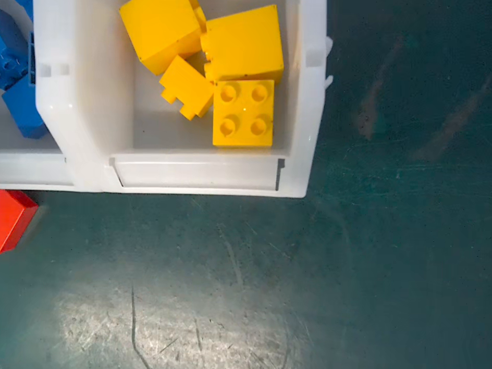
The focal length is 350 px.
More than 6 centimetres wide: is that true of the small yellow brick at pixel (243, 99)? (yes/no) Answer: no
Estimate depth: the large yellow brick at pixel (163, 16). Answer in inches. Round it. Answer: 8 inches
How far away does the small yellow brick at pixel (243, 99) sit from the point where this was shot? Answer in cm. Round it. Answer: 18 centimetres
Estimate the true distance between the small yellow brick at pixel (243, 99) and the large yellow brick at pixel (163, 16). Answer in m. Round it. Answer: 0.06 metres
